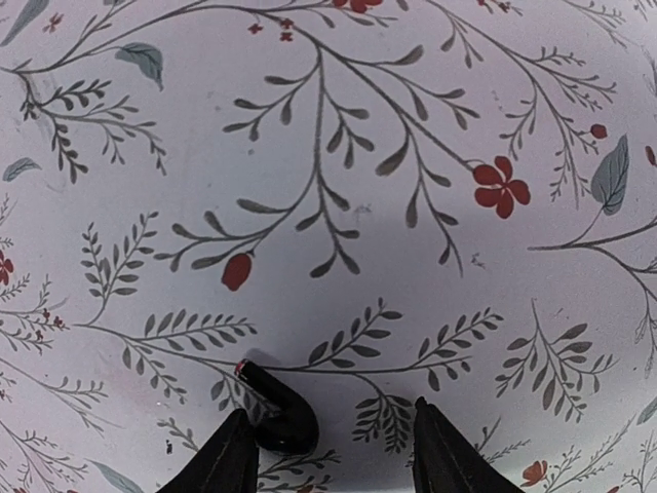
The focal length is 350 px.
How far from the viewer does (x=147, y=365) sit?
0.311 ft

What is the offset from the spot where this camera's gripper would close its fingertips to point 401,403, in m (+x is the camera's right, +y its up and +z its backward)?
(0.020, 0.006, -0.001)

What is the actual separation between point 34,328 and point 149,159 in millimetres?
78

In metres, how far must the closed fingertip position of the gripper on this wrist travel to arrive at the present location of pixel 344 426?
0.004

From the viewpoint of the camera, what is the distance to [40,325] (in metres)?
0.095

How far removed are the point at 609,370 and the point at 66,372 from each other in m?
0.196

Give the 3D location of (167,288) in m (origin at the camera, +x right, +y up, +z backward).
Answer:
(-0.047, -0.013, -0.094)

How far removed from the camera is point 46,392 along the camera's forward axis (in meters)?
0.095

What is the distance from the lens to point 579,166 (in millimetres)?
94

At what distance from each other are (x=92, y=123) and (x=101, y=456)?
120mm

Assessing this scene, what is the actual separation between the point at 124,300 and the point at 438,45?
125mm

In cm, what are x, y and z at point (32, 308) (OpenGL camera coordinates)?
(-10.9, -2.4, -9.5)

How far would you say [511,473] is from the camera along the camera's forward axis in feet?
0.310

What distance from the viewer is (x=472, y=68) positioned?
93 millimetres

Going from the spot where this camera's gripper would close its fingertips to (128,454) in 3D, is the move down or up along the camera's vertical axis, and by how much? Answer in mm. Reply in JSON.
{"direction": "down", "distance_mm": 22}

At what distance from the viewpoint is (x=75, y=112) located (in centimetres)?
9.4

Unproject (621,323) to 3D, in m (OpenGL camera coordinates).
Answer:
(0.105, -0.028, -0.094)

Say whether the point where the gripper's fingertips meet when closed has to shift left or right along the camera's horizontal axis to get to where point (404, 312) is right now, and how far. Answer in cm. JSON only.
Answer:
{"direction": "right", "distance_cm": 1.9}

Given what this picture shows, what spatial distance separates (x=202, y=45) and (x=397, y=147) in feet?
0.226

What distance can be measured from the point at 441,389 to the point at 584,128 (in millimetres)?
98

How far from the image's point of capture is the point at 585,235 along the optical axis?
0.094m

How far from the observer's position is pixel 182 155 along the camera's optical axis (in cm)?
9.4
